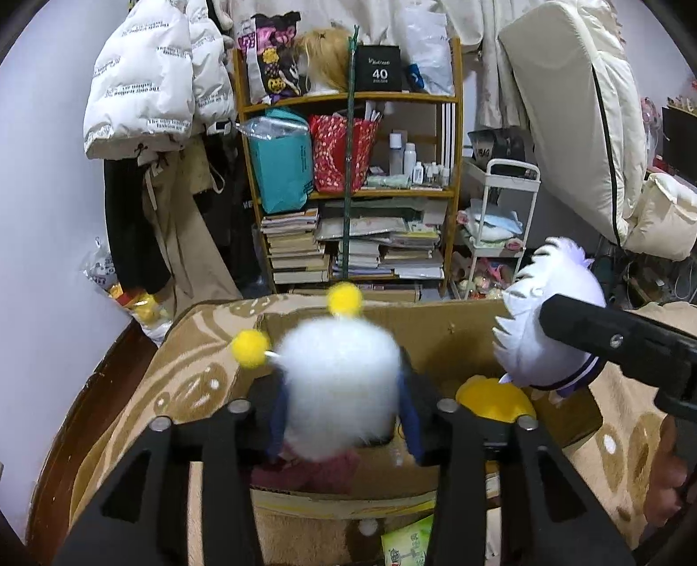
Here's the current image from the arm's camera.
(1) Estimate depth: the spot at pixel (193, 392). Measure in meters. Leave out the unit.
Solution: 0.273
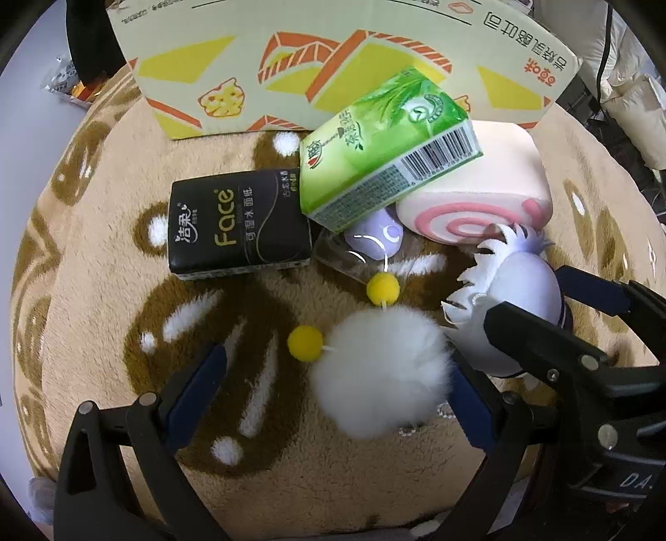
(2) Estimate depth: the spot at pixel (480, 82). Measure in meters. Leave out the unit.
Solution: 0.087
